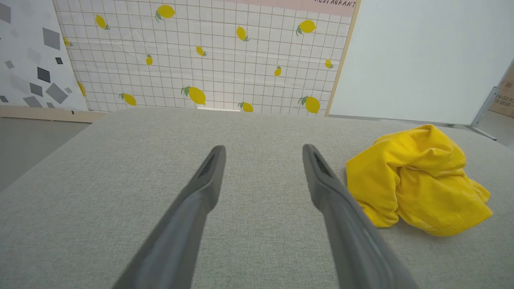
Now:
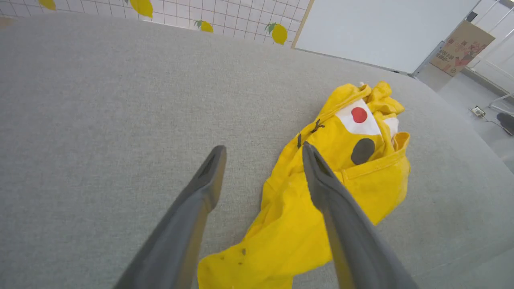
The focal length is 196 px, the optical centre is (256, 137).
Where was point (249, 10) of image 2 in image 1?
[283, 89]
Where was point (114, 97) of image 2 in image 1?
[158, 169]
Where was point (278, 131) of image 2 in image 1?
[301, 196]
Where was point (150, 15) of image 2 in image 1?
[203, 103]
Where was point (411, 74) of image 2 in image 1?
[469, 125]
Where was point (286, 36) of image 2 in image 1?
[319, 105]
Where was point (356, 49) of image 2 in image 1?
[397, 108]
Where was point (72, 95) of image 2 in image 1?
[127, 169]
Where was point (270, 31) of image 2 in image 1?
[303, 103]
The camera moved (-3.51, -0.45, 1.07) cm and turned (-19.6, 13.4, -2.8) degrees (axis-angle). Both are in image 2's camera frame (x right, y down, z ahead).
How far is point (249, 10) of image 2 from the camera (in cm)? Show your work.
In image 1: (283, 89)
Lens distortion: small
Corrected for the turn = (283, 89) rotated by (19.6, -13.4, 2.8) degrees = (242, 9)
Disparity in x = 242 - 249 = -7 px, too small to triangulate
Depth ~ 82.1 cm
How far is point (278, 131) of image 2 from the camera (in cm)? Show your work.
In image 1: (301, 196)
Lens distortion: small
Corrected for the turn = (301, 196) rotated by (19.6, -13.4, 2.8) degrees = (252, 127)
Disparity in x = 252 - 278 = -26 px
Pixels from centre = 252 - 256 = -4 px
Depth = (focal length * move right - pixels from centre * move ahead) / disparity = (196 * (-3.51) - (-4) * 1.07) / (-26) = (-687.96 - (-4.28)) / (-26) = -683.68 / (-26) = 26.3 cm
